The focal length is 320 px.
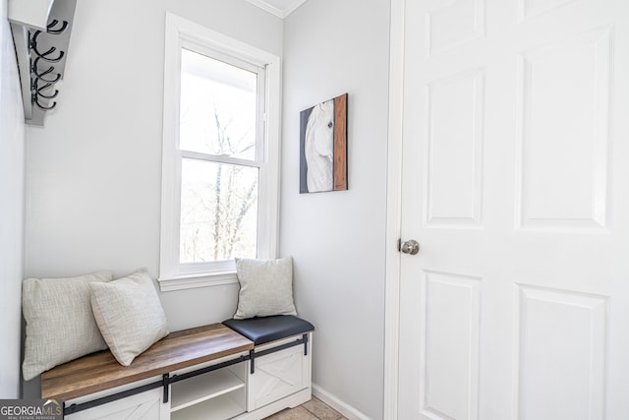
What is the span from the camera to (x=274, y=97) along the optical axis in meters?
2.39

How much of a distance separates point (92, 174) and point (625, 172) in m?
2.25

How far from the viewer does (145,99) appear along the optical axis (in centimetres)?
186

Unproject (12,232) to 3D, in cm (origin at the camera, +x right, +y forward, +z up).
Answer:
(-80, 86, -6)

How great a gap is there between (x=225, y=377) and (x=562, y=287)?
1.73 metres

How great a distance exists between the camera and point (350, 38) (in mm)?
1925

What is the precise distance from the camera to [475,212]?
4.49 feet

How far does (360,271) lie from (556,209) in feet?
3.22

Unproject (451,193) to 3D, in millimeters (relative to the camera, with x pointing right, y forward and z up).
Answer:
(614, 1443, 75)

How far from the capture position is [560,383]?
1146 millimetres

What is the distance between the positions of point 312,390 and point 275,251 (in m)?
0.96

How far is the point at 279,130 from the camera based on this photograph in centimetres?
242

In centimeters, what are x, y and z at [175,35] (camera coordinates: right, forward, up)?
(-84, 195, 105)

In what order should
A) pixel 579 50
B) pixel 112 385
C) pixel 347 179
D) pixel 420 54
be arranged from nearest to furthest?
pixel 579 50 → pixel 112 385 → pixel 420 54 → pixel 347 179

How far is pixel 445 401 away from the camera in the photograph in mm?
1443

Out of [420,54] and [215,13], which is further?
[215,13]

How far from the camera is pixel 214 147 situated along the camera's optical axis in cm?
218

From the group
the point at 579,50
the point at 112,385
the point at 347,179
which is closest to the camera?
the point at 579,50

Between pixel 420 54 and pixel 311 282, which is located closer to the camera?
pixel 420 54

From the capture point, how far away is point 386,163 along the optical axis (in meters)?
1.70

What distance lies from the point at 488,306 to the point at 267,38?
2.23 m

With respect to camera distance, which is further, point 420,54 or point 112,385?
point 420,54

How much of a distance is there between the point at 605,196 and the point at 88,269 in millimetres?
2234
